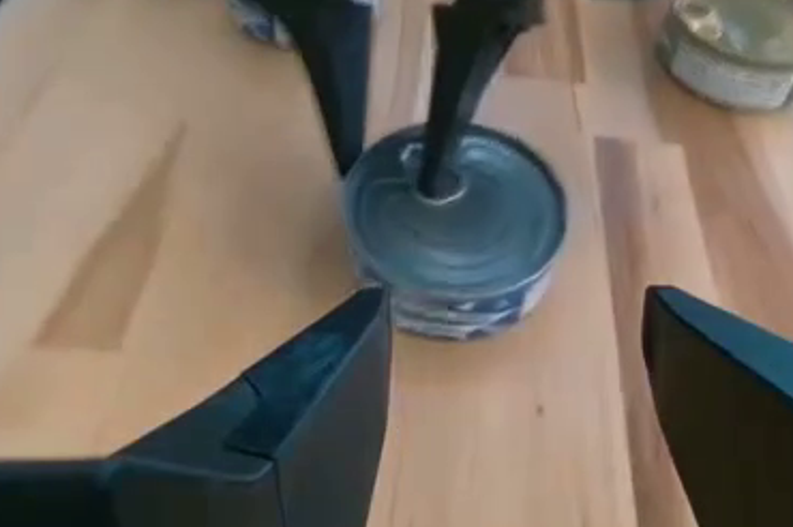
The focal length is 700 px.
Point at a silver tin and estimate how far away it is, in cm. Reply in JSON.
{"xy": [459, 251], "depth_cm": 25.8}
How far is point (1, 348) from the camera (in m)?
0.243
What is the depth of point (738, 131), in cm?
35.0
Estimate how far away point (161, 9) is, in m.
0.375
